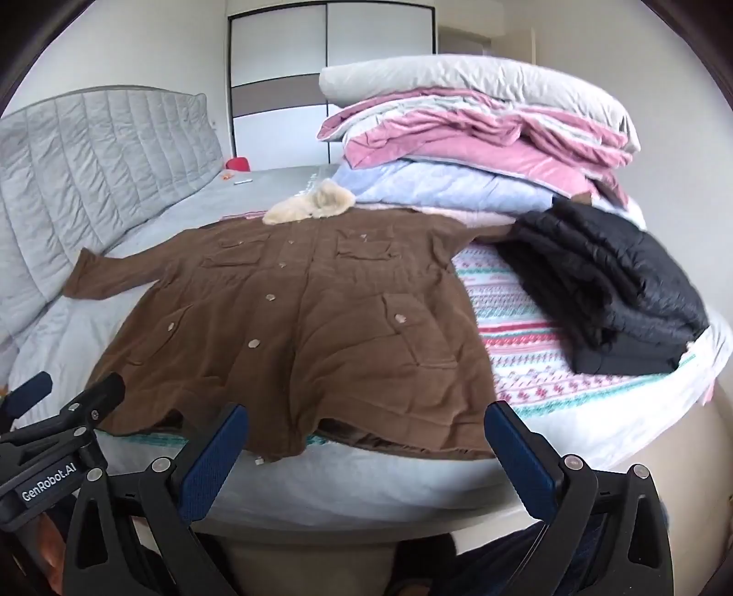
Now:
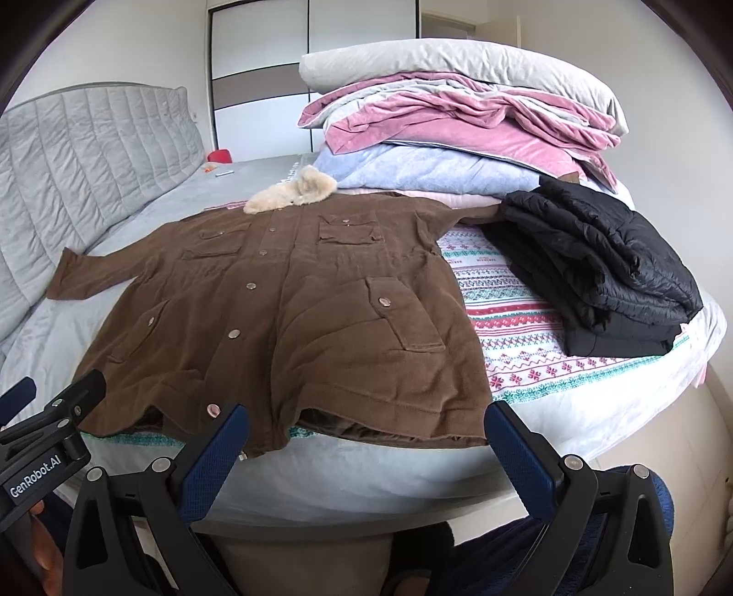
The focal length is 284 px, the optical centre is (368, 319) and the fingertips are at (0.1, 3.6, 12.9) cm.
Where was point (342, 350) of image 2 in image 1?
[359, 363]
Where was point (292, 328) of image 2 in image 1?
[311, 340]
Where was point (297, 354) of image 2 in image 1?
[317, 366]
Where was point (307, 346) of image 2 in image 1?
[326, 359]
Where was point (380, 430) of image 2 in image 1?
[392, 440]
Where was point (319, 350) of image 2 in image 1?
[338, 363]
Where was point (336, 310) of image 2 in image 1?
[354, 324]
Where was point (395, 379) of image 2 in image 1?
[408, 393]
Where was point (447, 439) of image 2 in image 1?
[455, 452]
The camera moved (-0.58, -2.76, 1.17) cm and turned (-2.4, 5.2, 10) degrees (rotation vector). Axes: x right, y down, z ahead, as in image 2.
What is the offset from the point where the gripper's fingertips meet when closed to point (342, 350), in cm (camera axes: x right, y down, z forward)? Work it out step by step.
Same point in image 1: (359, 363)
Lens distortion: small
With the camera's turn undone = (359, 363) rotated by (2.4, -5.2, -10) degrees = (340, 354)
Disparity in y = 354 - 350 = 4 px, too small to triangulate
Depth by eye: about 27.3 cm
Right of the camera = (x - centre x) * depth / focal length = (342 - 368) * 27.3 / 284 = -2.5 cm
Down from the camera = (y - centre y) * depth / focal length = (350 - 319) * 27.3 / 284 = 3.0 cm
Offset = (right, down, depth) - fingertips = (-2.5, 3.0, 27.3) - (0.1, 3.6, 12.9) = (-2.6, -0.6, 14.4) cm
Would closing now pinch that exact spot? no
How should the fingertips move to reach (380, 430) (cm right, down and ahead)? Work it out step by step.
Same point in image 1: (392, 440)
Lens distortion: small
With the camera's turn undone = (392, 440) rotated by (2.4, -5.2, -10) degrees = (385, 422)
Disparity in y = 422 - 430 = -8 px, too small to triangulate
Depth by eye: about 21.3 cm
Right of the camera: about 0.9 cm
Down from the camera: about 8.8 cm
Offset = (right, down, depth) - fingertips = (0.9, 8.8, 21.3) - (0.1, 3.6, 12.9) = (0.8, 5.2, 8.4) cm
Would closing now pinch that exact spot? no
